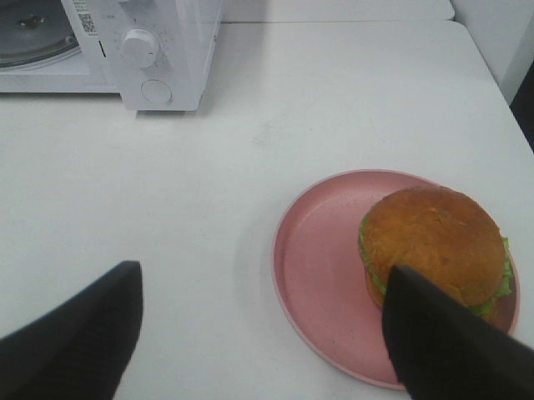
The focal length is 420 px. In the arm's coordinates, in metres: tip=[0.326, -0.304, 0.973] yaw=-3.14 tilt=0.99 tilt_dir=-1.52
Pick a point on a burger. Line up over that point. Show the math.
Burger: at (434, 242)
Spot straight below the gripper: below the picture
Error right in the picture: about 0.106 m
Error up in the picture: about 0.087 m
Picture right, in the arm's axes = (cos(yaw), sin(yaw)) = (cos(-3.14), sin(-3.14)) = (-1.000, -0.002)
Picture up, in the arm's axes = (-sin(yaw), cos(yaw)) = (0.002, -1.000)
Move = error right * picture right + error up * picture up = 0.106 * (-1.000, -0.002) + 0.087 * (0.002, -1.000) = (-0.106, -0.087) m
Goal = tip + move = (0.326, -0.304) + (-0.106, -0.087) = (0.220, -0.391) m
Length of the move = sqrt((-0.106)^2 + (-0.087)^2) = 0.137 m
Already lined up (within 0.02 m)? 0.137 >= 0.02, so no
